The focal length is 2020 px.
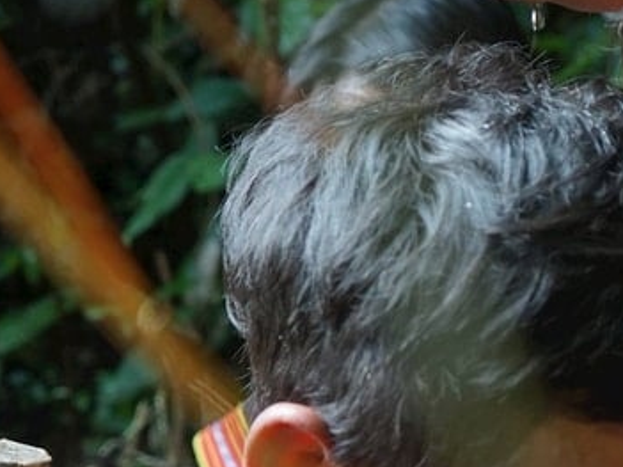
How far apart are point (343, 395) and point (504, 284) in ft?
0.40

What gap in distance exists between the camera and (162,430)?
2.58 meters

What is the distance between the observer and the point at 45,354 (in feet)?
8.31

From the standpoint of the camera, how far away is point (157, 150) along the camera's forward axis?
2562 millimetres

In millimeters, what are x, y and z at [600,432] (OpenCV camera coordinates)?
(156, 108, 1086)

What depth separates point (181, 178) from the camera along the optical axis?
92.7 inches

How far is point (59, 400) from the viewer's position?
8.33 ft

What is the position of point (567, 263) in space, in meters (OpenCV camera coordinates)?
(0.13, 0.02, 1.06)

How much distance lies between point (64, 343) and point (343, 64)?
65 cm

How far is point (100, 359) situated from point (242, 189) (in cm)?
149

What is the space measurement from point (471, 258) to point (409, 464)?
13 cm

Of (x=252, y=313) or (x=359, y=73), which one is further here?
(x=359, y=73)

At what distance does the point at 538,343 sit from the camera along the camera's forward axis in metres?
1.05

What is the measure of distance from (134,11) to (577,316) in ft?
5.39

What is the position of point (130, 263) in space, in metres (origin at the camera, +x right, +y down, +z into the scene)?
(-0.18, 0.03, 2.04)

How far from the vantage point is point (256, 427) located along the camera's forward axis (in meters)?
1.14

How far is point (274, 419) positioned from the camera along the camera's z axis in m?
1.13

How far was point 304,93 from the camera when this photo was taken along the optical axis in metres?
2.09

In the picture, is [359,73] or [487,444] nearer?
[487,444]

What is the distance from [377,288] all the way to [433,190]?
61mm
